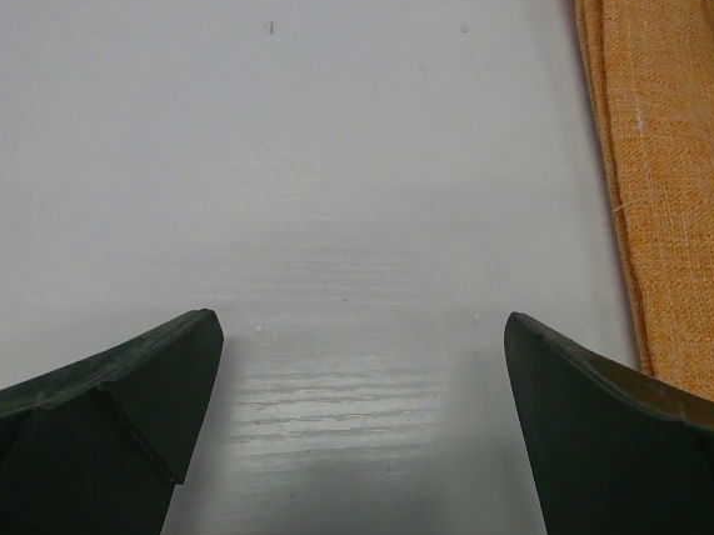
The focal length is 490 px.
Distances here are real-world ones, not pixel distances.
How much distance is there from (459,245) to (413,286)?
0.083 feet

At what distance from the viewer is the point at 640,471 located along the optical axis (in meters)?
0.070

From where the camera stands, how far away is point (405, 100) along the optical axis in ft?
0.693

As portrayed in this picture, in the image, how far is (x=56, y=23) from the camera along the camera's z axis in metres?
0.216

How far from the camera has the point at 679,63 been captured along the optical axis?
0.216 m

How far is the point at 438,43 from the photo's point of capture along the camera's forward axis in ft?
0.739

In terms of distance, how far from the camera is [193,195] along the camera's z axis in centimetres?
18.8

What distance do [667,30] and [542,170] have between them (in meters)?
0.098

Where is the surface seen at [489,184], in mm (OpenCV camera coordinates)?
(54, -34, 198)

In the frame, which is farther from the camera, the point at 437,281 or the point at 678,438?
the point at 437,281

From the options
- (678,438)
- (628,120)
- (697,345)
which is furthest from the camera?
(628,120)

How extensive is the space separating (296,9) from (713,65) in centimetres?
19.7

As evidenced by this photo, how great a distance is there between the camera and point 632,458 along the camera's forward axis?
73 millimetres

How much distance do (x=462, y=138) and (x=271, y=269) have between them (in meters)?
0.097

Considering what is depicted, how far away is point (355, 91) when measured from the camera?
212 mm

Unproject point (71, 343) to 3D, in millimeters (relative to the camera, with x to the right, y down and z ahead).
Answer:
(-95, 25, 165)

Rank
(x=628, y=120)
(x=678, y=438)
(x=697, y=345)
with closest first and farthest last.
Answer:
(x=678, y=438) → (x=697, y=345) → (x=628, y=120)

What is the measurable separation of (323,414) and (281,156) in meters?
0.101

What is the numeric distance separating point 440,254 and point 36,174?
0.511ft

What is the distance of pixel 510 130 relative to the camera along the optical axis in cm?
20.8

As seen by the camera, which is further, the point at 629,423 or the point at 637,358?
the point at 637,358

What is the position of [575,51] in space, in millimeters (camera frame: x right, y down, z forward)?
(105, -103, 229)

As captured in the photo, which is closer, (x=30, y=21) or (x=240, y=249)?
(x=240, y=249)
